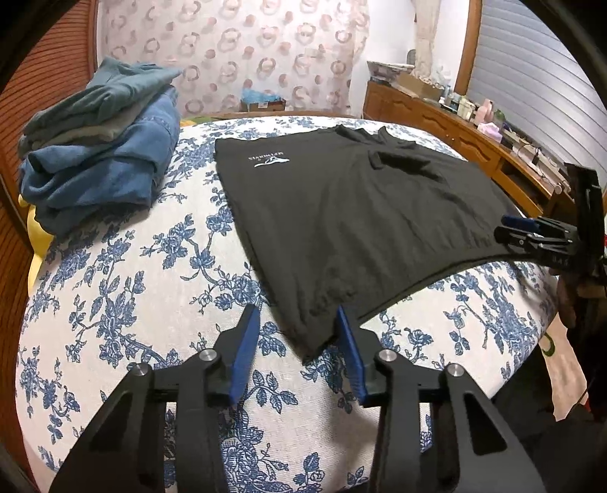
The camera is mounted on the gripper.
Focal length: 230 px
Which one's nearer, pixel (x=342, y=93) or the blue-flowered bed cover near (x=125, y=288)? blue-flowered bed cover near (x=125, y=288)
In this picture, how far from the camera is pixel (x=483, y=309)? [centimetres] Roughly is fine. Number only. 15
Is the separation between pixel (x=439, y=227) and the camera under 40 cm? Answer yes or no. yes
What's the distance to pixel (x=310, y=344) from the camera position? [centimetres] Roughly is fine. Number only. 12
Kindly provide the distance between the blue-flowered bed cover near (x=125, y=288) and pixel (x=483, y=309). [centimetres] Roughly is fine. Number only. 28
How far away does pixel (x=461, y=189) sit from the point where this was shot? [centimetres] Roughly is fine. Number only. 26
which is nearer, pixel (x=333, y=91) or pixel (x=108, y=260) pixel (x=108, y=260)
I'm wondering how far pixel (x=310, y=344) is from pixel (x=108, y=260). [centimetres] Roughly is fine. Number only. 17
